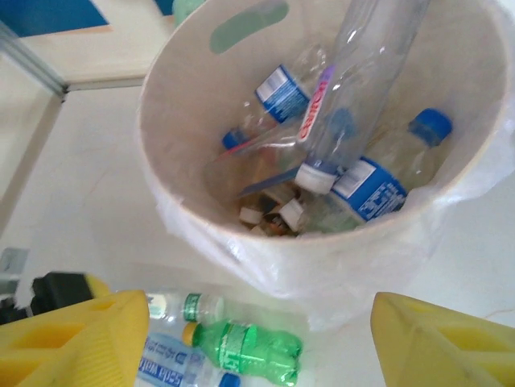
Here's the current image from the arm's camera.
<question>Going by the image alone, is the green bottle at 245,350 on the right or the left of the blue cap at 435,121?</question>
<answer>left</answer>
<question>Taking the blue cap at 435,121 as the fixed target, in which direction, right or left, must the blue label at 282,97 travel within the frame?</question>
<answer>right</answer>
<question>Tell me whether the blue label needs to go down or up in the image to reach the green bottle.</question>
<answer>down</answer>
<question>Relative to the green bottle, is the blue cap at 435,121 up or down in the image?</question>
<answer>up</answer>
